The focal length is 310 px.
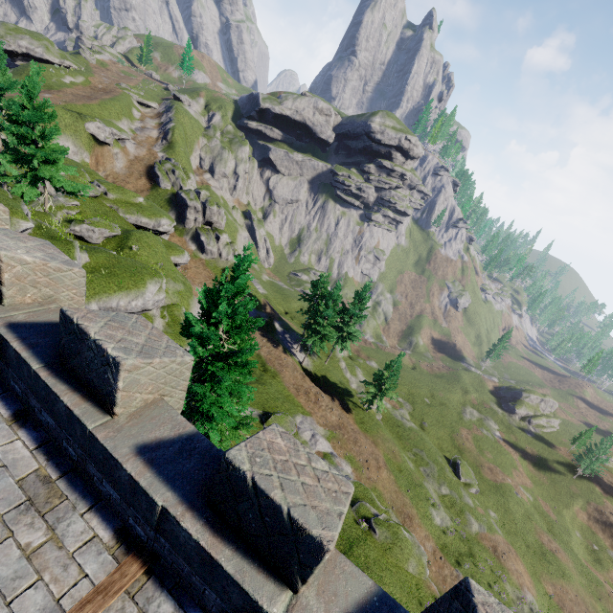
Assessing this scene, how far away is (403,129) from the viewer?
76625 mm

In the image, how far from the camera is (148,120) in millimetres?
61969

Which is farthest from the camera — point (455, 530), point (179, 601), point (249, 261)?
point (455, 530)

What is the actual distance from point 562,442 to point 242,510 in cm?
8506

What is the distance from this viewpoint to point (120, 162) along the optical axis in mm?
49594

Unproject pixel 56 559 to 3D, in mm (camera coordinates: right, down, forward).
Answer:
(-2852, 2896, 3504)

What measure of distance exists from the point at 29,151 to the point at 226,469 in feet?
81.2

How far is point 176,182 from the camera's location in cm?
5084

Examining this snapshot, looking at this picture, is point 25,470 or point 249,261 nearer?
point 25,470

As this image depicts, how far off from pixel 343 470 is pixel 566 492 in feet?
166

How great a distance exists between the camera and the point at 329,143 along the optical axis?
7825 cm

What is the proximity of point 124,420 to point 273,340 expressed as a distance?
38845mm

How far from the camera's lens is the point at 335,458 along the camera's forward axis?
2980cm

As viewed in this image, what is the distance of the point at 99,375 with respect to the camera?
394 cm

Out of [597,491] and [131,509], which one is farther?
[597,491]

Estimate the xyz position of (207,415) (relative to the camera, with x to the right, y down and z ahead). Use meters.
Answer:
(-4.81, 5.27, 14.87)

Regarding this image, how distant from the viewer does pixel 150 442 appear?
395 cm

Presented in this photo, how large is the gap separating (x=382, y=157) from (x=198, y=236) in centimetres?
5517

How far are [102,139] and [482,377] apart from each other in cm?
8908

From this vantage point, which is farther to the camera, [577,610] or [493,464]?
[493,464]

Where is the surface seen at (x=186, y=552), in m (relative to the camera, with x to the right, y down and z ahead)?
(-1.33, 2.71, 3.38)

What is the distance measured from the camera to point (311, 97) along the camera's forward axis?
75.6 m

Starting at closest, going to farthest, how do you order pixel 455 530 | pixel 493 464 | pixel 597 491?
pixel 455 530
pixel 493 464
pixel 597 491
